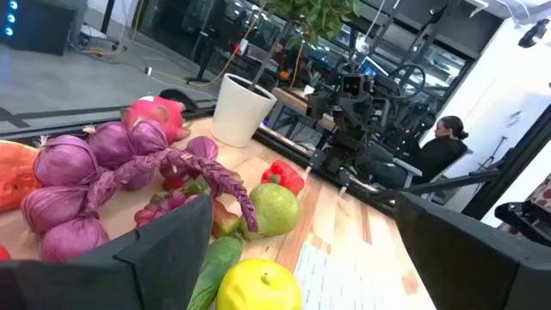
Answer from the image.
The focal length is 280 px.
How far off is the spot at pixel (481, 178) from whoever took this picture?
67.3 cm
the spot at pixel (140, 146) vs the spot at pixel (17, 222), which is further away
the spot at pixel (140, 146)
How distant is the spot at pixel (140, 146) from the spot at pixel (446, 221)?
34.2 cm
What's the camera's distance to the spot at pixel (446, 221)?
7.8 cm
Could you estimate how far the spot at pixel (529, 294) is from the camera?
5.5 cm
